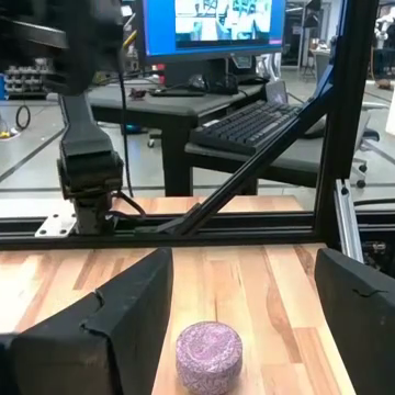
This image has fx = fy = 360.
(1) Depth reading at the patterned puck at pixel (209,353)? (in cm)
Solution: Roughly 31.3cm
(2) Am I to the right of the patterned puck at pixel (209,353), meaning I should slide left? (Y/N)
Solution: Y
